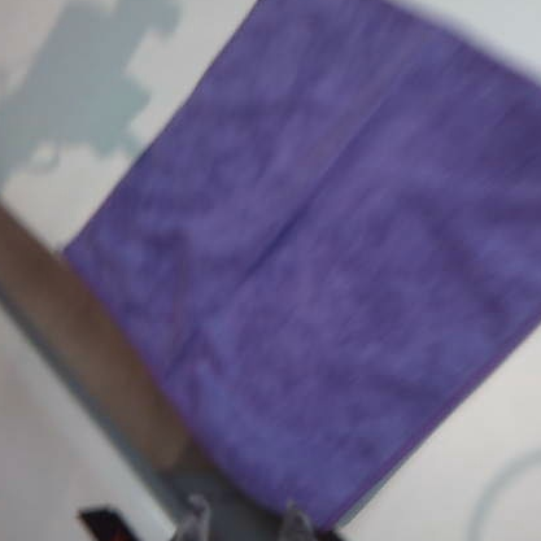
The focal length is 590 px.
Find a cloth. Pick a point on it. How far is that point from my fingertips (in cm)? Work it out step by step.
Where the fingertips would meet: at (249, 509), depth ≈ 9.6 cm
Cloth: at (362, 257), depth ≈ 35.5 cm
Ahead = object depth - fingertip depth = 35.5 - 9.6 = 25.9 cm
Right of the fingertips ≈ 4.4 cm
Down from the fingertips ≈ -5.1 cm
Total distance = √(ahead² + right² + down²) = √(25.9² + 4.4² + (-5.1)²) = 26.8 cm
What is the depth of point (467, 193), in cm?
33.6
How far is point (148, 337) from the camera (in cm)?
41.1
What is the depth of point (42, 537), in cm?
42.2
